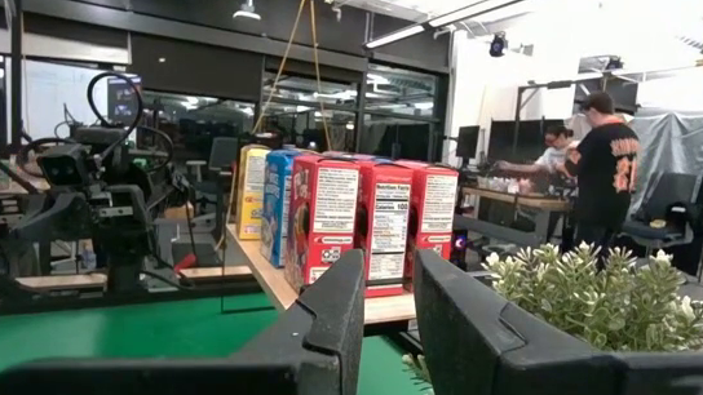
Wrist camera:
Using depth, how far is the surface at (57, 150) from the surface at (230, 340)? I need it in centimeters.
It comes to 33.4 centimeters.
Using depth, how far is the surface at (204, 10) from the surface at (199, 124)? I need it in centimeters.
It comes to 115.9 centimeters.
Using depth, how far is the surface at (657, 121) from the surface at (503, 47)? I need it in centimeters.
It comes to 191.2 centimeters.
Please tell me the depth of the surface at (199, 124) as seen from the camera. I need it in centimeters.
Around 448.4 centimeters.
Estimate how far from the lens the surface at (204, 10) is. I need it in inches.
The surface at (204, 10) sits about 171.1 inches away.
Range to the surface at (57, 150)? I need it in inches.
That's 21.0 inches.
